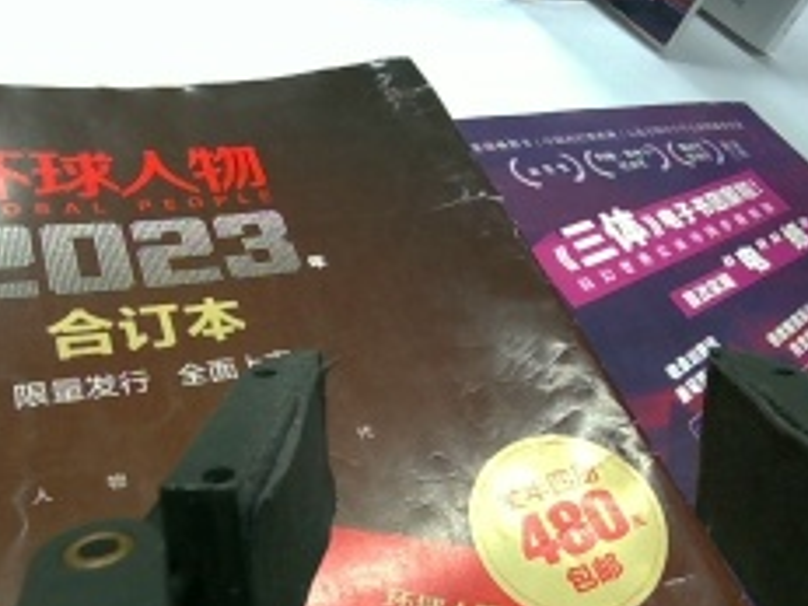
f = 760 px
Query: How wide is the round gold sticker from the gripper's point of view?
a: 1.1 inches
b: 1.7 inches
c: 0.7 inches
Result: b
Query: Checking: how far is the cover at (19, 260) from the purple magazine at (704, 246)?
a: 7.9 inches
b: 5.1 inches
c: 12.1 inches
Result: a
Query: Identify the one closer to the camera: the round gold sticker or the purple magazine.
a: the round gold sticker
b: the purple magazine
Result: a
